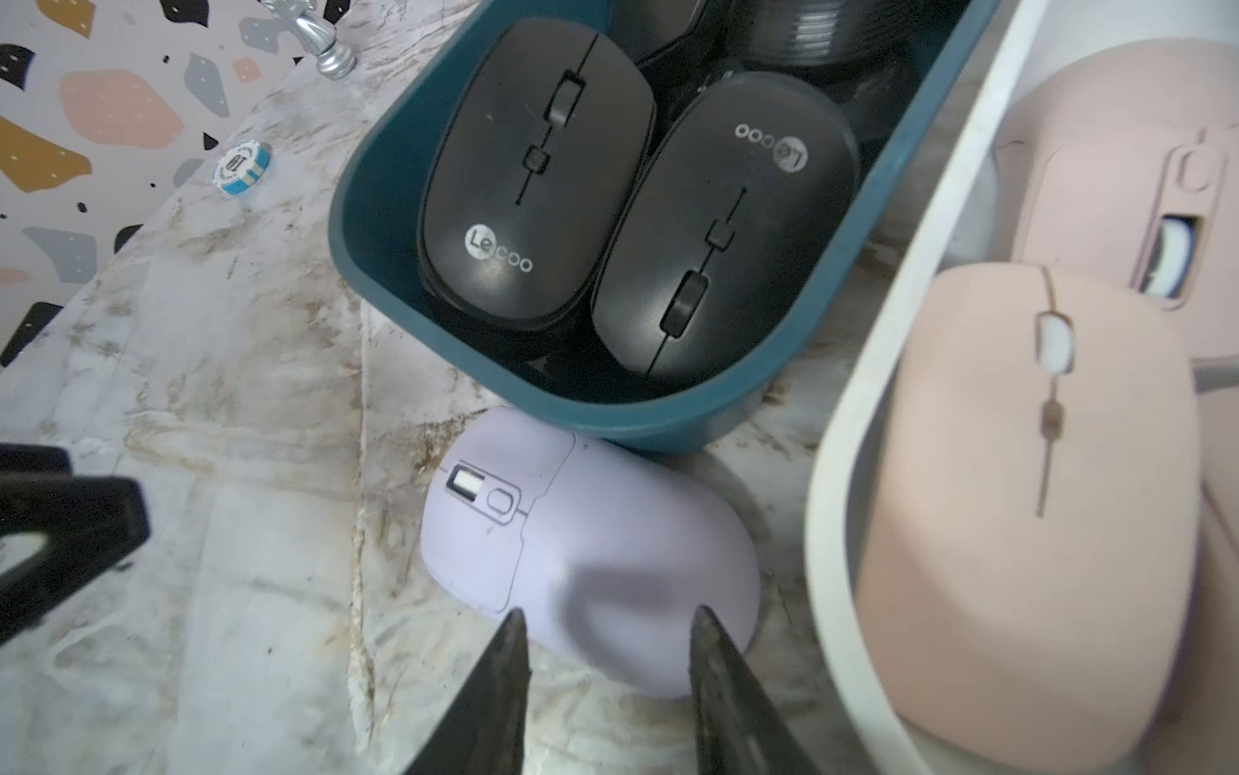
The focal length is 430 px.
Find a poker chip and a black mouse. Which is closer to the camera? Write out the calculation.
Poker chip: at (242, 165), depth ≈ 29.5 cm
Black mouse: at (750, 179), depth ≈ 11.6 cm
Depths: 11.6 < 29.5
Closer to the camera: black mouse
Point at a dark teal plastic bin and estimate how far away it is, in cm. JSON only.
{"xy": [677, 423], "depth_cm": 8.8}
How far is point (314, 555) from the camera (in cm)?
17.5
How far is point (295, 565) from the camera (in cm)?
17.5
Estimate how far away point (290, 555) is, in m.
0.178
